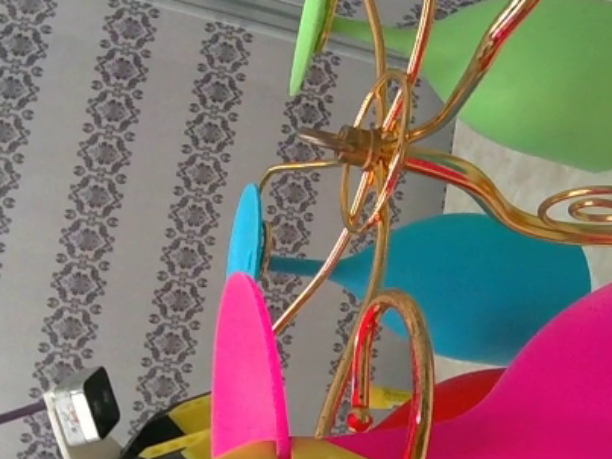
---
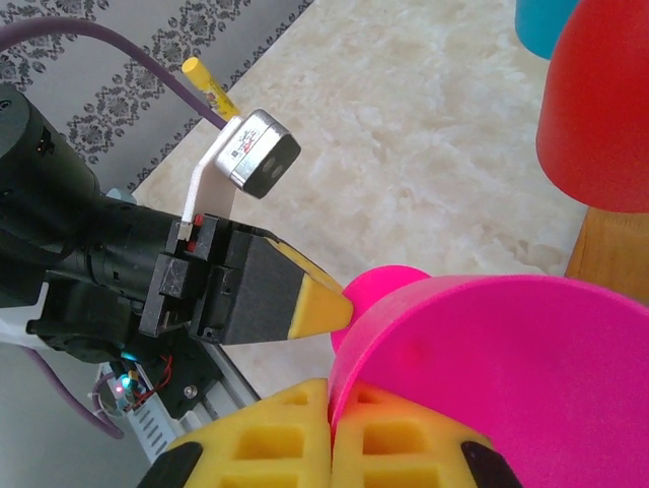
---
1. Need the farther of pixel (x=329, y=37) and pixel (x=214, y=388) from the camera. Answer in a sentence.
When pixel (x=329, y=37) and pixel (x=214, y=388) are compared by camera distance, the farther is pixel (x=329, y=37).
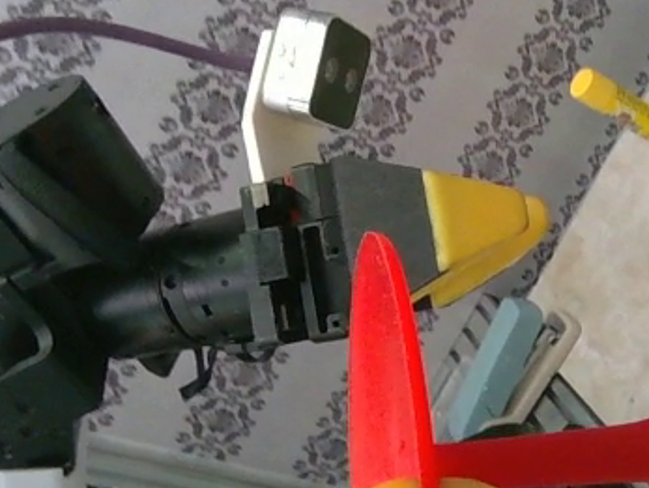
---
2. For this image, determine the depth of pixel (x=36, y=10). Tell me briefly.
Measured from the camera, pixel (x=36, y=10) is 602 mm away.
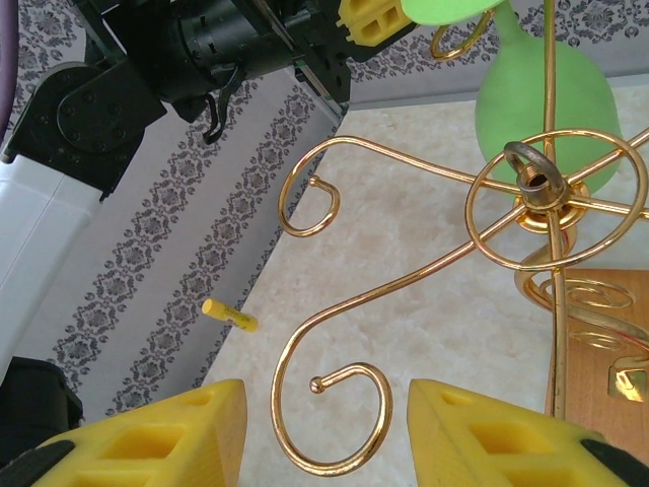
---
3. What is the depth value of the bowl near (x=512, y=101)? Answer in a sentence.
The z-distance from the camera to the bowl near (x=512, y=101) is 220 mm.
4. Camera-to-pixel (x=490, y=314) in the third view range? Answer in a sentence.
The distance from the camera to pixel (x=490, y=314) in the third view is 761 mm.
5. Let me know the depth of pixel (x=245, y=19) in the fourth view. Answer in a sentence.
Along the camera's viewing axis, pixel (x=245, y=19) in the fourth view is 214 mm out.
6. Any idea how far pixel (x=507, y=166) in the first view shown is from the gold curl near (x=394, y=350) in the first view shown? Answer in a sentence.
Taking depth into account, pixel (x=507, y=166) in the first view shown and the gold curl near (x=394, y=350) in the first view shown are 331 mm apart.
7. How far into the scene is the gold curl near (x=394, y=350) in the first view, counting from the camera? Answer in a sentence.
The camera sees the gold curl near (x=394, y=350) in the first view at a depth of 898 mm.
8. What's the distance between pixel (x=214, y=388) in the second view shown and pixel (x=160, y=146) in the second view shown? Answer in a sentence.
The straight-line distance between pixel (x=214, y=388) in the second view shown and pixel (x=160, y=146) in the second view shown is 450 mm.
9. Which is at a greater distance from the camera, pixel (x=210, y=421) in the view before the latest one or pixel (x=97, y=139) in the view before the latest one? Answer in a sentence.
Of pixel (x=210, y=421) in the view before the latest one and pixel (x=97, y=139) in the view before the latest one, the one farther from the camera is pixel (x=210, y=421) in the view before the latest one.
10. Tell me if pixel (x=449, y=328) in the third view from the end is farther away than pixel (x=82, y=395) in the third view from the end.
No.
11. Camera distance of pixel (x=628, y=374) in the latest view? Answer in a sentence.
The image puts pixel (x=628, y=374) in the latest view at a depth of 338 mm.
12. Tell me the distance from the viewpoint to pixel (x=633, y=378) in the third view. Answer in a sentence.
The image puts pixel (x=633, y=378) in the third view at a depth of 550 mm.
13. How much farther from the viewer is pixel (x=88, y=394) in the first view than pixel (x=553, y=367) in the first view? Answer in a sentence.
The camera's distance to pixel (x=88, y=394) in the first view is greater than its distance to pixel (x=553, y=367) in the first view by 247 mm.
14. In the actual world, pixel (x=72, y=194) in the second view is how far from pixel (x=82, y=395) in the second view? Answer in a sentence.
The distance of pixel (x=72, y=194) in the second view from pixel (x=82, y=395) in the second view is about 403 mm.
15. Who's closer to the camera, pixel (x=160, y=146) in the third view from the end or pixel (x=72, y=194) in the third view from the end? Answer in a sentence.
Of pixel (x=160, y=146) in the third view from the end and pixel (x=72, y=194) in the third view from the end, the one in front from the camera's view is pixel (x=72, y=194) in the third view from the end.
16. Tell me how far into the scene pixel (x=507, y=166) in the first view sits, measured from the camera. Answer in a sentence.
The distance from the camera to pixel (x=507, y=166) in the first view comes out to 715 mm.
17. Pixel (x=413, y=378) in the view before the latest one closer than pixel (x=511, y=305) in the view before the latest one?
Yes.
